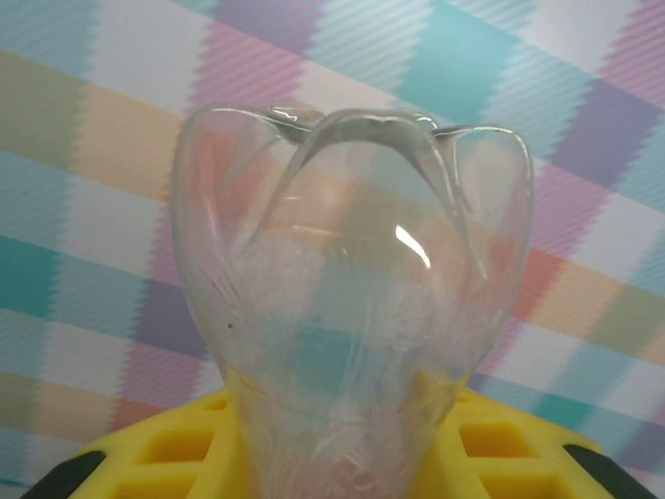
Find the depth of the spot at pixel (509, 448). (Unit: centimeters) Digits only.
6.5
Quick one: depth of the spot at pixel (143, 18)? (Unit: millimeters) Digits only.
337
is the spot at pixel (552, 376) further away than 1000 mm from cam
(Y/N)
N
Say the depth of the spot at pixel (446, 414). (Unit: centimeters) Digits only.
7.3
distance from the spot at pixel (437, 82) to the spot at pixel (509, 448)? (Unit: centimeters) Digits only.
37.0
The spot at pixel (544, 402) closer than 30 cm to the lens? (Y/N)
N
